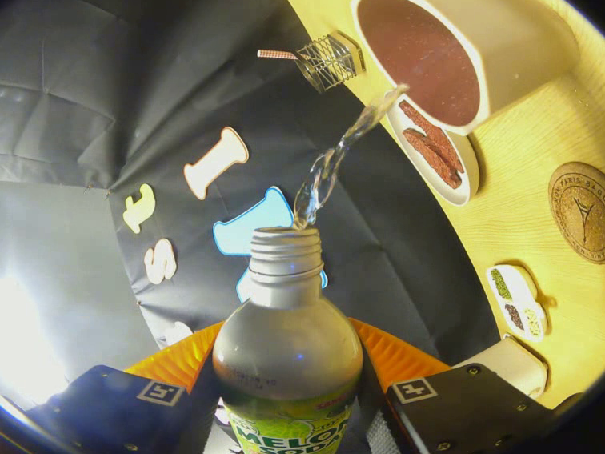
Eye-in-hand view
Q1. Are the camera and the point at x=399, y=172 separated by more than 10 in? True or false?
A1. True.

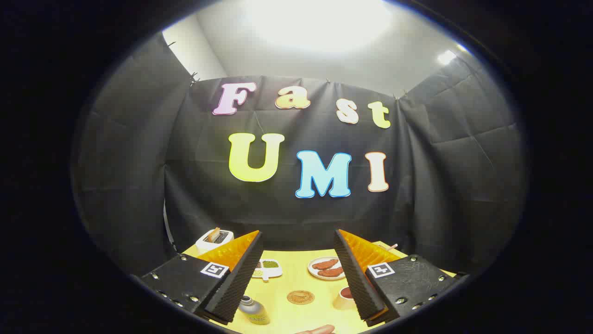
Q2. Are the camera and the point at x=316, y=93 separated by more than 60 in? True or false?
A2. False.

